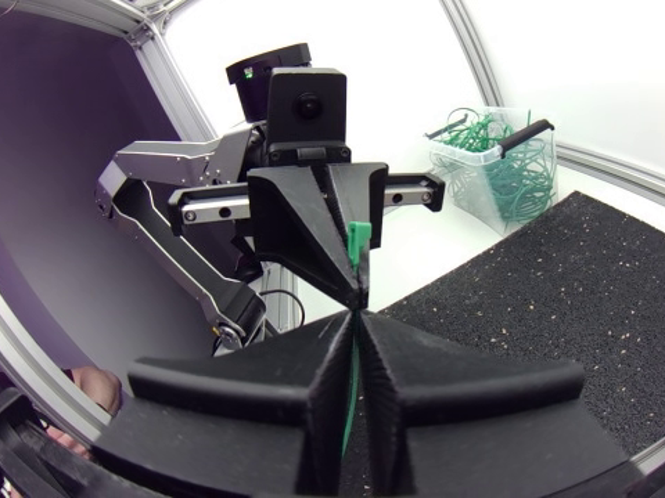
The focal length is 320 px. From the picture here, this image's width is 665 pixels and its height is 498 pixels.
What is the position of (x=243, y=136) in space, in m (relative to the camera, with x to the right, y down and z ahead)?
(-0.074, -0.091, 0.238)

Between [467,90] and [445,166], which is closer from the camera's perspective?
[445,166]

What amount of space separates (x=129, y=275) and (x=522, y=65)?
2076 millimetres

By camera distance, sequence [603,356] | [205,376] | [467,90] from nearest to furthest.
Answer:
1. [205,376]
2. [603,356]
3. [467,90]

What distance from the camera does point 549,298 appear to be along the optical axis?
33.7cm

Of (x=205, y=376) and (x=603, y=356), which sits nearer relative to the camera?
(x=205, y=376)

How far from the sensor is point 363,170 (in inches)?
6.23

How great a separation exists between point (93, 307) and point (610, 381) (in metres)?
1.868

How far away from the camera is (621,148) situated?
1.284 ft

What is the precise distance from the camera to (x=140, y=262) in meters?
1.744

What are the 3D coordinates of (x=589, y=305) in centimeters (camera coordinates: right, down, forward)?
(31.3, 7.5, 28.9)

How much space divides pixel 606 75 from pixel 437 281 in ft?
1.650

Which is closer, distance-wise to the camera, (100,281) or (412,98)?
(412,98)

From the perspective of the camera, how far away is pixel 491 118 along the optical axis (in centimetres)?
54.9

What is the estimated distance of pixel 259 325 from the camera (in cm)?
46.8

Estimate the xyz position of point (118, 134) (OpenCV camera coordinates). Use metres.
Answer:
(-1.735, -0.872, 1.971)

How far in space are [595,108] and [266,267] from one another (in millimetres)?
849

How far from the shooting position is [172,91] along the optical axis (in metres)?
0.611

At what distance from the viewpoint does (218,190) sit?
16.7 centimetres

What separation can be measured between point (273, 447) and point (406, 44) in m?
0.847

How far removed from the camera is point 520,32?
0.480m

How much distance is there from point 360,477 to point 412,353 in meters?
0.325

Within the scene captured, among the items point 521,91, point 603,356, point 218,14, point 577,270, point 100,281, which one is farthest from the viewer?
point 100,281
